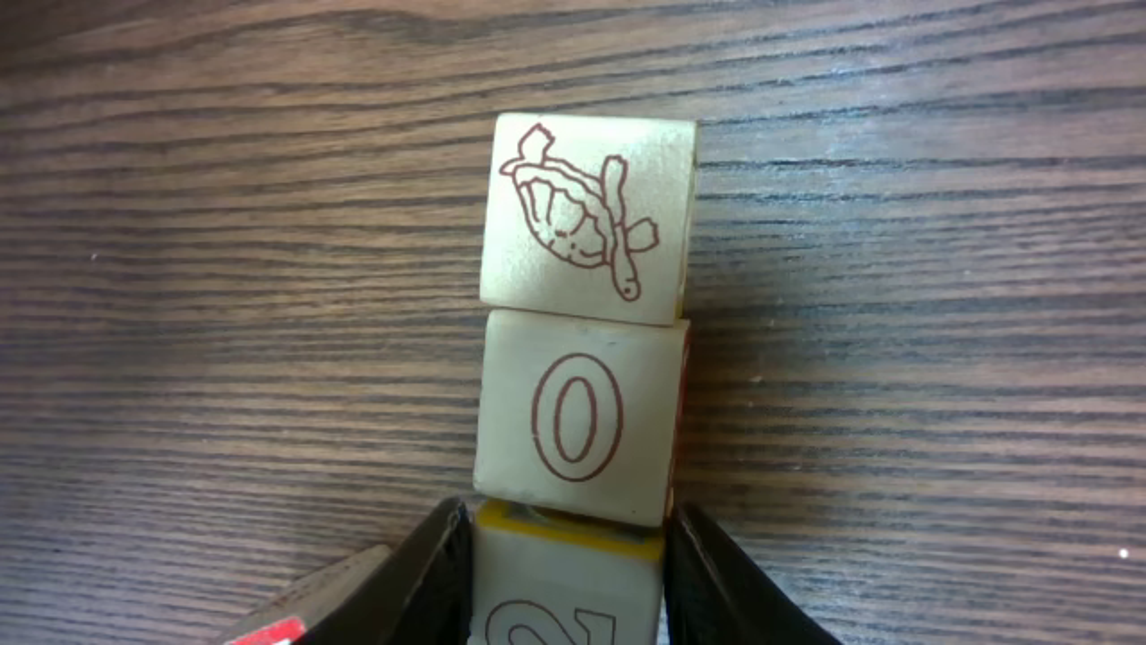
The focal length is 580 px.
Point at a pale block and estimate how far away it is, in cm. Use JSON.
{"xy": [566, 572], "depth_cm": 8.8}
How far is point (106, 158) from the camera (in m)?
0.143
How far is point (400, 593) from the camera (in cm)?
6.3
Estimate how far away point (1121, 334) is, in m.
0.096
